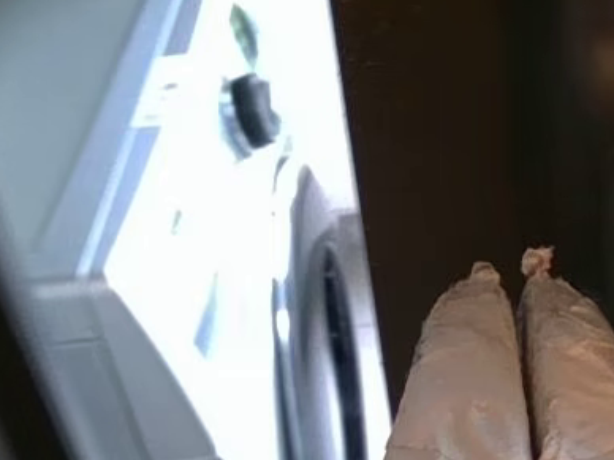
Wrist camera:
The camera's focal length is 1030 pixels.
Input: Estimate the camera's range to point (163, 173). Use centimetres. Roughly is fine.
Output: Approx. 65 cm
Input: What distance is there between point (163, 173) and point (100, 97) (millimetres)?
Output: Approx. 123 mm
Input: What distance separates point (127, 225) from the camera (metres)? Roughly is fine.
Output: Approx. 0.59 m
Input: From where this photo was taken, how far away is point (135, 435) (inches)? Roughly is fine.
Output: Approx. 23 in
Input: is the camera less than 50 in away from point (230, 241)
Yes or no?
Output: Yes
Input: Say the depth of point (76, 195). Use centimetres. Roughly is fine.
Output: Approx. 63 cm
